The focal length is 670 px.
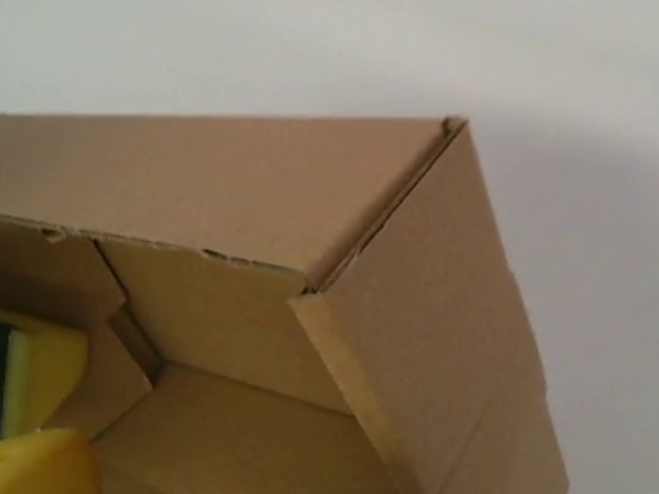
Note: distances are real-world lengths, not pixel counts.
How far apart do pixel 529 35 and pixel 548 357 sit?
0.236m

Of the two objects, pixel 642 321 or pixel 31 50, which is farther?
pixel 31 50

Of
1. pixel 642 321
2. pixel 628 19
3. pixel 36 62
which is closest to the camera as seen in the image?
pixel 642 321

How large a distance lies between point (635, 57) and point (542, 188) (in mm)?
123

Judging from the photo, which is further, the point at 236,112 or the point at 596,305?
the point at 236,112

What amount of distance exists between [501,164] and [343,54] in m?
0.154

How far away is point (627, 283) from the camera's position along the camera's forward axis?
32.1 centimetres

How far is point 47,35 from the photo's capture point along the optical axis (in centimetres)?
56.8

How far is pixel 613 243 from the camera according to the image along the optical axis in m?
0.335

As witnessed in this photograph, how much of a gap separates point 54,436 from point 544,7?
44.6 cm

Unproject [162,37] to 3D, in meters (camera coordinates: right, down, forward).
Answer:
(-0.128, -0.162, 0.530)

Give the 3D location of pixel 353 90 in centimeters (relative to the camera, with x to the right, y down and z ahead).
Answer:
(1.6, -10.5, 44.6)

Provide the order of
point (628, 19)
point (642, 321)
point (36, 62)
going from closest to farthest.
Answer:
1. point (642, 321)
2. point (628, 19)
3. point (36, 62)

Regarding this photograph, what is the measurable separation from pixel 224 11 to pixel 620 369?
0.399m

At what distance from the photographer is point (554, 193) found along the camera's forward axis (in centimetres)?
36.2

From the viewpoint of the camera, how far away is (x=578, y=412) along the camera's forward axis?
0.294 metres

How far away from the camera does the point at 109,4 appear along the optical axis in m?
0.574

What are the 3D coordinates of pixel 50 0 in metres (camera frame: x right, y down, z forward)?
(-0.237, -0.212, 0.598)

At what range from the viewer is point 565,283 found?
0.330m

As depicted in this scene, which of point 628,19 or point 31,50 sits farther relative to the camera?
point 31,50

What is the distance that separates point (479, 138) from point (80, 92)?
30.0 centimetres

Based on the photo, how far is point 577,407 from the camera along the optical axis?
0.296 metres

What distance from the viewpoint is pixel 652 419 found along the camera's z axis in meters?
0.283
